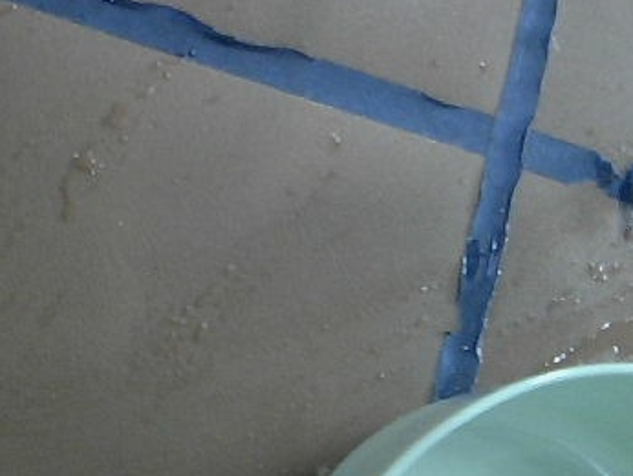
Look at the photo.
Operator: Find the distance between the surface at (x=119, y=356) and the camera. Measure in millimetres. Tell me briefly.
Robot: It's 177 mm away.
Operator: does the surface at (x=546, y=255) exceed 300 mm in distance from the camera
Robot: no
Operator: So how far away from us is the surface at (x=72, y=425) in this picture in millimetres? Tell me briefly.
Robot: Roughly 173 mm from the viewpoint.
